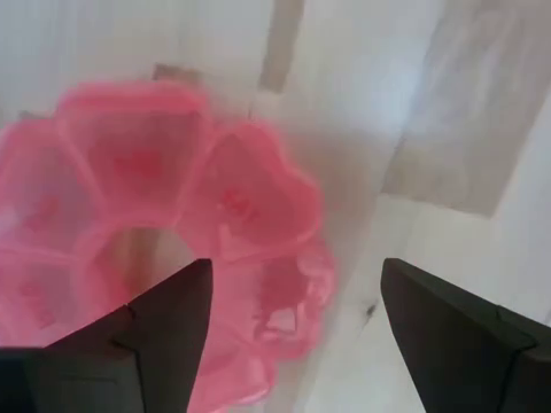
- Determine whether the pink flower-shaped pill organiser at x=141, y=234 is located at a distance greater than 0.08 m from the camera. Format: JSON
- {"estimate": true}
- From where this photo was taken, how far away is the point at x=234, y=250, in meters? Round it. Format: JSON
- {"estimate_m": 0.13}
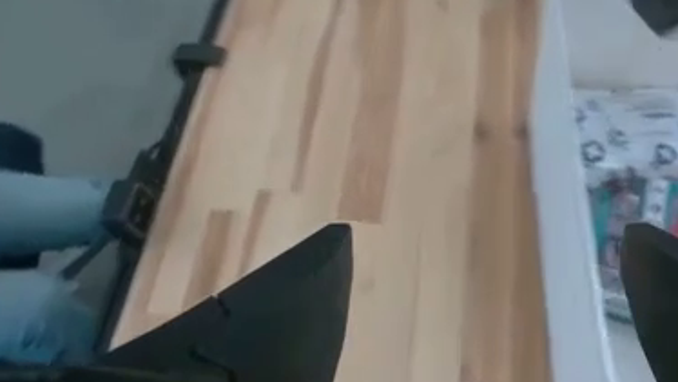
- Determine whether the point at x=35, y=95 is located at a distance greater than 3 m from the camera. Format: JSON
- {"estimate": false}
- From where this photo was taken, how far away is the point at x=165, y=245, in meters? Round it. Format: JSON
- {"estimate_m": 0.62}
